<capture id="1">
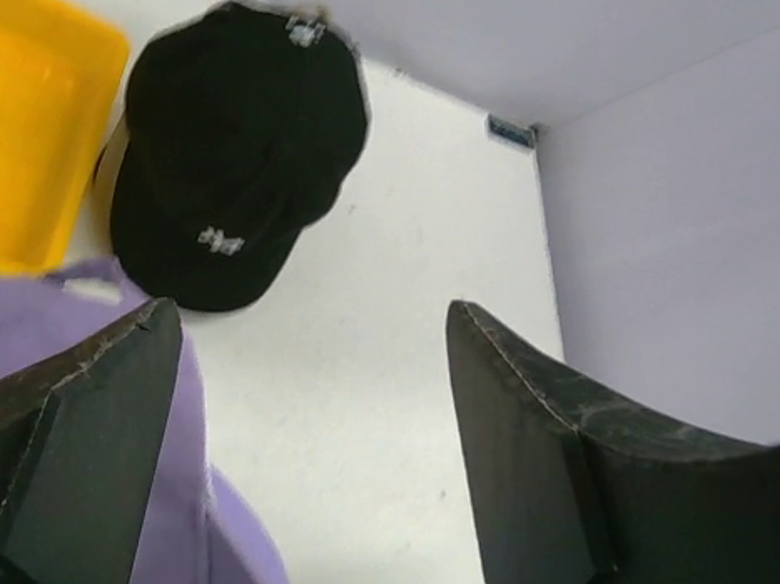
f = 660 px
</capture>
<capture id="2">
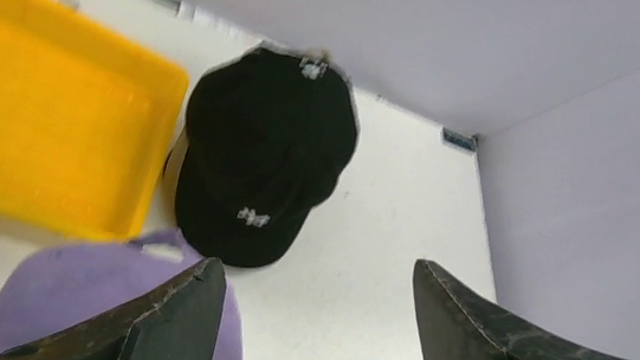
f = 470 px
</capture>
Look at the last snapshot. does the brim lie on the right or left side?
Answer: left
